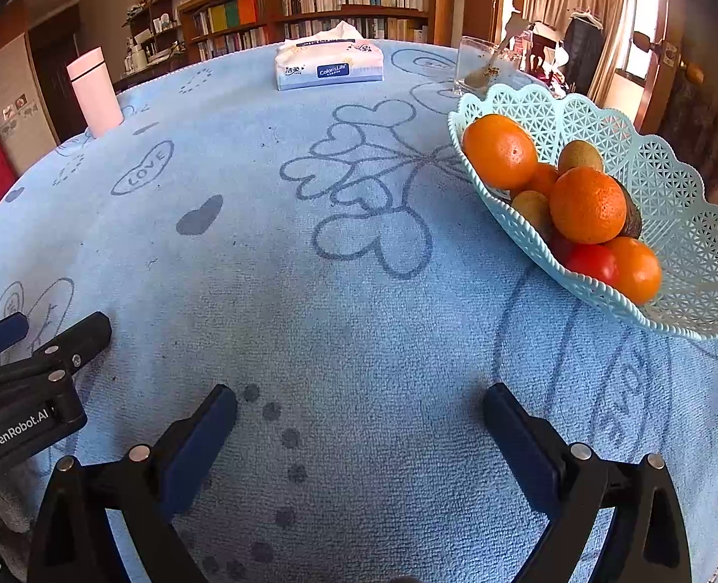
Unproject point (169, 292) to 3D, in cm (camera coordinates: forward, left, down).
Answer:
(13.9, 9.9, 0.0)

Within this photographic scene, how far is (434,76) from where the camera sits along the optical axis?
335mm

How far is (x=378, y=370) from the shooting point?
0.116m

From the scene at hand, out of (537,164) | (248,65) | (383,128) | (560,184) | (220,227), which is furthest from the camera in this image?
(248,65)

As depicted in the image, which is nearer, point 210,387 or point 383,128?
point 210,387

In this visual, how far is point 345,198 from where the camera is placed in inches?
6.88

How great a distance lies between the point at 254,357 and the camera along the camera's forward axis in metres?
0.119

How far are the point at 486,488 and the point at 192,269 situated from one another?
0.169 meters

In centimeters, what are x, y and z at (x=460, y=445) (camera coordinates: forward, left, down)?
(9.7, -3.7, 5.5)

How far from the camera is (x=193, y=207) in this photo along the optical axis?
0.179 meters

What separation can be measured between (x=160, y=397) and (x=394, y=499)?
102 mm

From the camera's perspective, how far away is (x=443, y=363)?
0.382 feet

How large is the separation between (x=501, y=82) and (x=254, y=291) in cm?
33.4

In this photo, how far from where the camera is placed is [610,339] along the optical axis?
117 millimetres

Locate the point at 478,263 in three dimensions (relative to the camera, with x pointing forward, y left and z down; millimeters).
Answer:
(146, -59, -14)

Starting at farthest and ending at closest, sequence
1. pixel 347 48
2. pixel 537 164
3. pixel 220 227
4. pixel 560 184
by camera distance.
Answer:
pixel 347 48 → pixel 220 227 → pixel 537 164 → pixel 560 184

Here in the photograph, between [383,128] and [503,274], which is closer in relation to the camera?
[503,274]

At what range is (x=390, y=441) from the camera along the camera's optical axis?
0.325ft

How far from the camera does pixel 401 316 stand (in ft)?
0.424

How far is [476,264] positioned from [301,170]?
128 mm

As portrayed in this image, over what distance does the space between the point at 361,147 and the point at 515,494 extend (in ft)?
0.737

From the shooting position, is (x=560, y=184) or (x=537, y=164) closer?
(x=560, y=184)

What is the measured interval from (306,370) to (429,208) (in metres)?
0.111
